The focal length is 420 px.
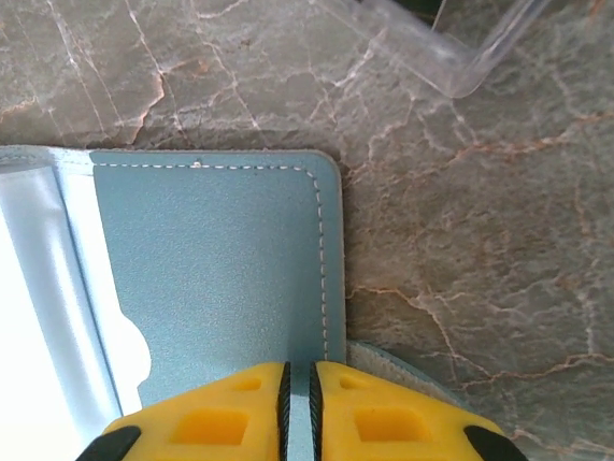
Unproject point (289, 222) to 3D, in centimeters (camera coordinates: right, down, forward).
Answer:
(-0.3, -0.2, 8.2)

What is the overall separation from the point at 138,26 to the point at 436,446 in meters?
0.093

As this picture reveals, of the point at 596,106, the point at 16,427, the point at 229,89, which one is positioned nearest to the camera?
the point at 596,106

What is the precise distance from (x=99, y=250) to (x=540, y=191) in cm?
9.5

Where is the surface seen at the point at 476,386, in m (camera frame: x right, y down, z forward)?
(0.033, 0.031, 0.084)

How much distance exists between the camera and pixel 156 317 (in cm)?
10.2

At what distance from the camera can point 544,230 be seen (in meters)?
0.068

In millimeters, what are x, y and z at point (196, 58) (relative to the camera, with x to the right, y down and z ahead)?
(-22, -34, 82)

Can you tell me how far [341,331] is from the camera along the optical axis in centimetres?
8.7

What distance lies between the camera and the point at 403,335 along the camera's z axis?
0.086 m

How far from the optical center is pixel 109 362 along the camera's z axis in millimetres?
116

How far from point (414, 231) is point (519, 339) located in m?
0.027

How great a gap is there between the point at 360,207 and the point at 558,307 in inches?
1.49

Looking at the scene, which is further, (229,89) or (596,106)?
(229,89)

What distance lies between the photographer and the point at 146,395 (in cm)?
11.4

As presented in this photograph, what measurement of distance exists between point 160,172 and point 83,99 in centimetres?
3.0

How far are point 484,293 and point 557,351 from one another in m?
0.016

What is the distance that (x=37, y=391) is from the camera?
0.389 feet

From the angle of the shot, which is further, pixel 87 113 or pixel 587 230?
pixel 87 113

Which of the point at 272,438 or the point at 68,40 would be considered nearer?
the point at 272,438

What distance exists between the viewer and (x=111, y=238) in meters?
0.098

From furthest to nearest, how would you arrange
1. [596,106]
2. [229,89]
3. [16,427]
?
[16,427] → [229,89] → [596,106]

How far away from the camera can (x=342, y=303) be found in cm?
8.5
